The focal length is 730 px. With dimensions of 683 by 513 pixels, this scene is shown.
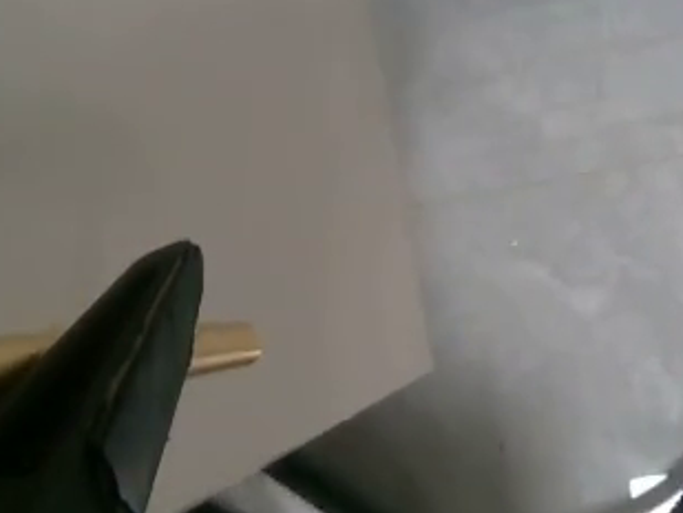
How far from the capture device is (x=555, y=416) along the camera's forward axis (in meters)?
0.71

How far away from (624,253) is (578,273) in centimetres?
5.0

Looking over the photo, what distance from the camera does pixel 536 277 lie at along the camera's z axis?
725 millimetres

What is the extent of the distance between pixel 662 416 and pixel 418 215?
0.32 m

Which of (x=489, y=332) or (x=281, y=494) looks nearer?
(x=281, y=494)

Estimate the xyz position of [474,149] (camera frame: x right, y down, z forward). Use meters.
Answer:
(0.140, -0.112, 0.752)

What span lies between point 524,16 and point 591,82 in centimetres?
9.9

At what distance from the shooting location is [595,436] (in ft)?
2.29

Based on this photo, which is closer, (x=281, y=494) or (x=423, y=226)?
(x=281, y=494)

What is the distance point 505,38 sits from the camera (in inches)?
29.55

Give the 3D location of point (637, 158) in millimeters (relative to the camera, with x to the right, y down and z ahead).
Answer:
(300, -100, 707)

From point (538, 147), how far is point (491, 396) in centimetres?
26.2

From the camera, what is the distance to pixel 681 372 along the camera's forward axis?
679mm

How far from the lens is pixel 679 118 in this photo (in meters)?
0.70

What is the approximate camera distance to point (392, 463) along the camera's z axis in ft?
2.46

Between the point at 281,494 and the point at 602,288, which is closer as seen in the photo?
the point at 281,494

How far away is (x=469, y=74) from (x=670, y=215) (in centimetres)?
25.4

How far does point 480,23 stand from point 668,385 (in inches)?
16.54

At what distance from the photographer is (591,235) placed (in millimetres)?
714

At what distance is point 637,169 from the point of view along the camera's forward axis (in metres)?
0.71

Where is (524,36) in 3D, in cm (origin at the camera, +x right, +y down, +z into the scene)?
(19.2, -23.0, 74.5)
